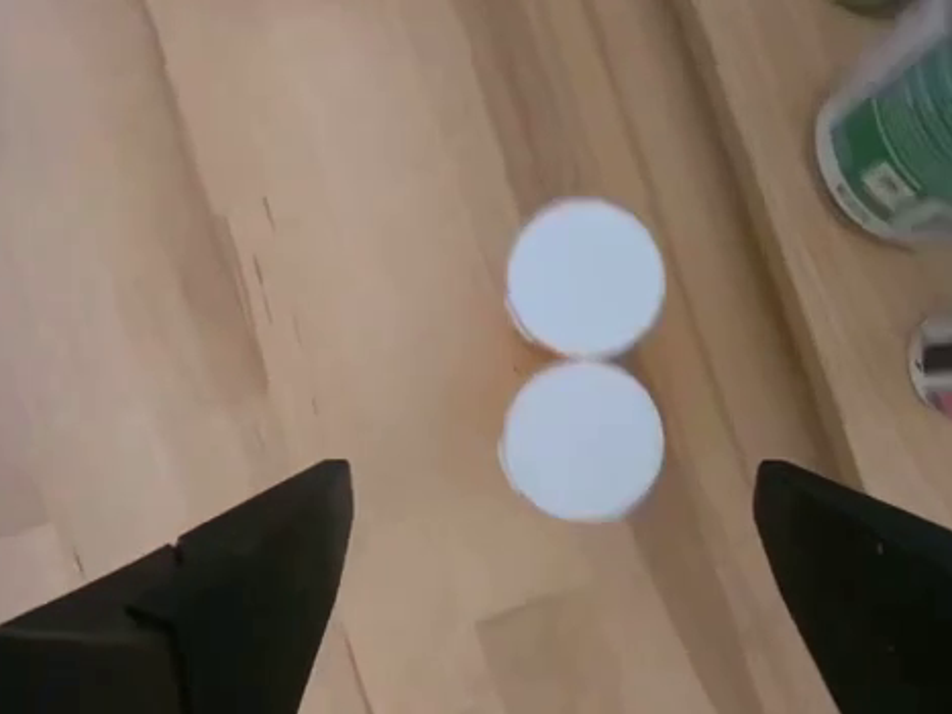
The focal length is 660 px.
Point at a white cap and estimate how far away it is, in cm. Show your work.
Position in the image: (582, 439)
Endpoints: (502, 442), (663, 442)
Apparent size = 663 - 502 = 161 px
Real size ≈ 4.4 cm
Depth = focal length * real size / apparent size = 660 * 4.4 / 161 = 18.0 cm
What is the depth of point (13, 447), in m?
0.243
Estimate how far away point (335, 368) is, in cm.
24.7
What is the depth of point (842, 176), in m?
0.194
